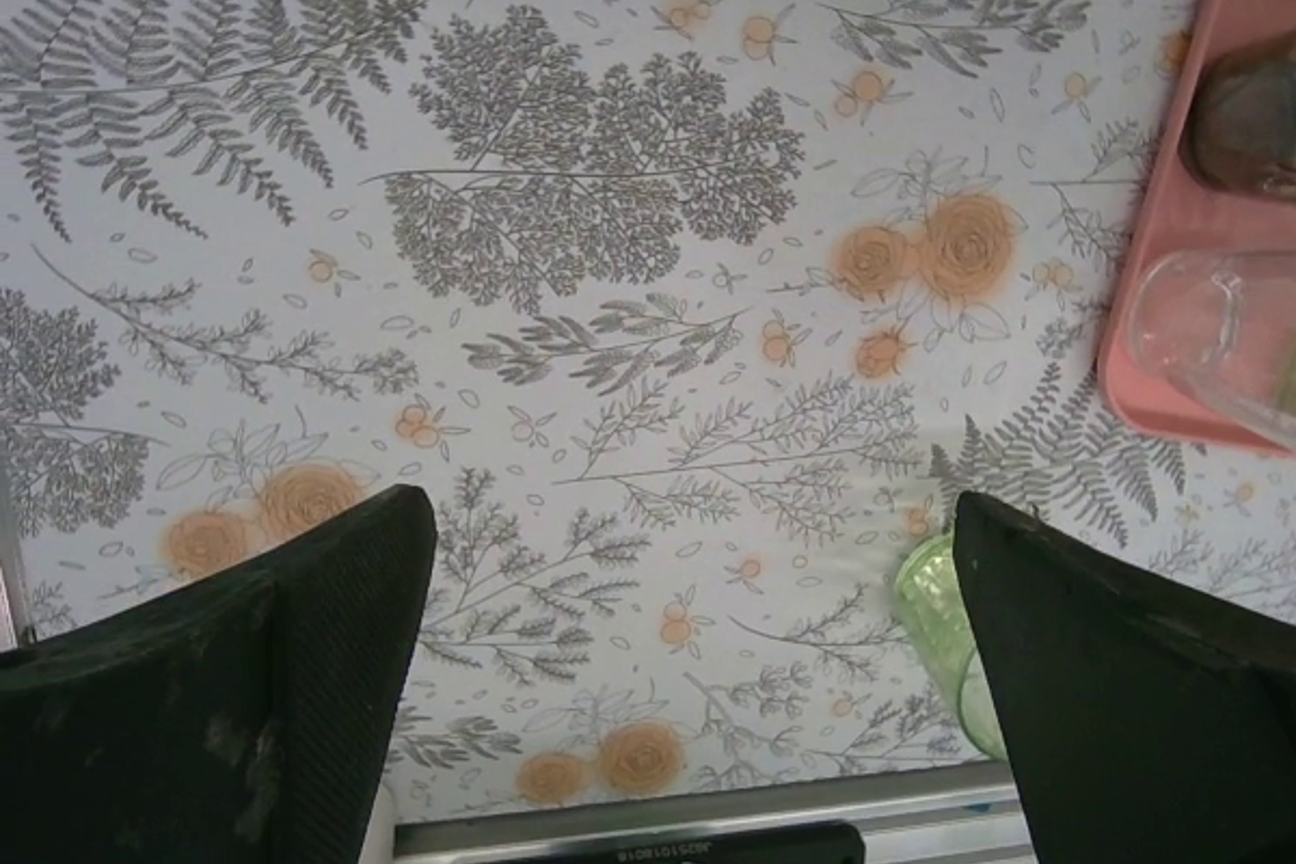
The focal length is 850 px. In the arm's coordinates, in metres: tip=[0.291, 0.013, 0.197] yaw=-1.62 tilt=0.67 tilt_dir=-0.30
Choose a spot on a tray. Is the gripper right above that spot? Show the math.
Tray: at (1249, 7)
Spot straight below the gripper: (600, 341)
Gap right in the picture ~ 0.267 m
Gap up in the picture ~ 0.130 m
Picture right, in the arm's axes = (cos(yaw), sin(yaw)) = (cos(-1.62), sin(-1.62)) = (-0.049, -0.999)
Picture up, in the arm's axes = (-sin(yaw), cos(yaw)) = (0.999, -0.049)
Move = gap right * picture right + gap up * picture up = 0.267 * (-0.049, -0.999) + 0.130 * (0.999, -0.049) = (0.117, -0.273) m
New position = tip + move = (0.291, 0.013) + (0.117, -0.273) = (0.408, -0.260) m
Distance to move = sqrt(0.117**2 + (-0.273)**2) = 0.297 m
Lined up (within 0.02 m)? 0.297 >= 0.02, so no
